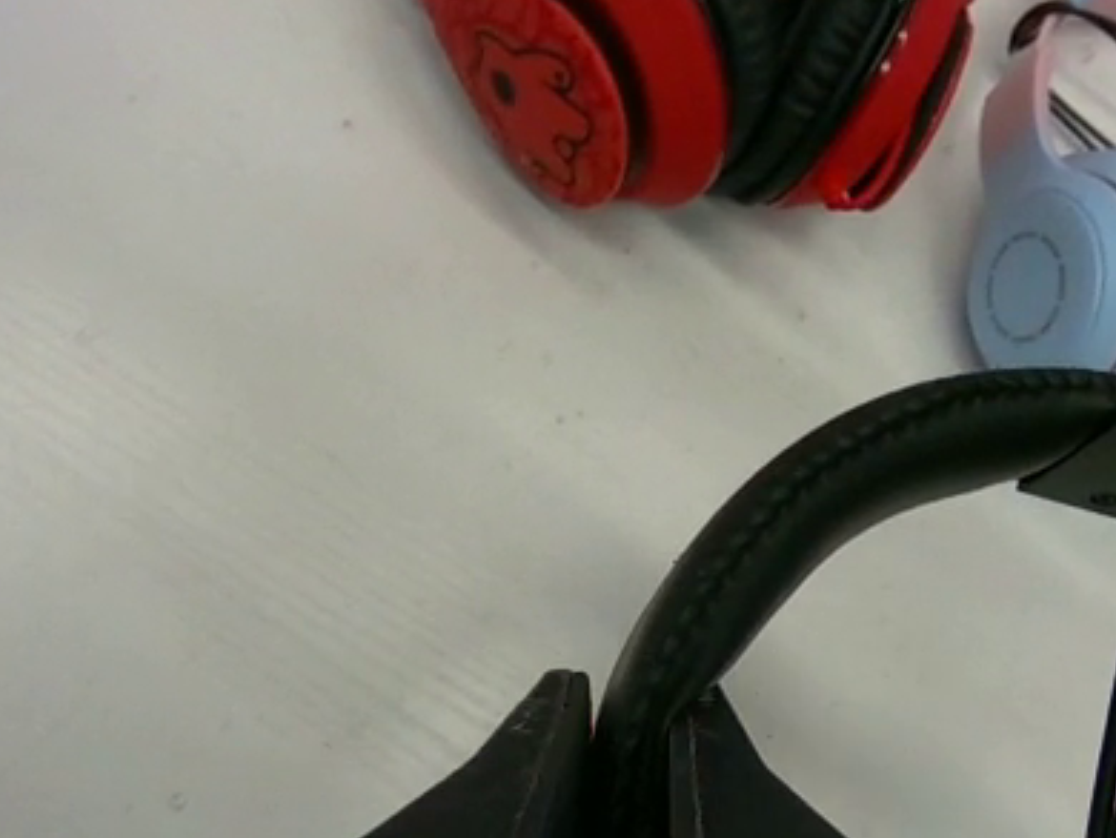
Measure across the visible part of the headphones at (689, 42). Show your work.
Physical span ≈ 14.1 cm
Opposite edges: (442, 42), (968, 42)
Span in the image = 968 − 442 = 526 px
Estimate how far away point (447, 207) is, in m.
0.319
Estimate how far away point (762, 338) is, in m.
0.350
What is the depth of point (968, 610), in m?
0.365
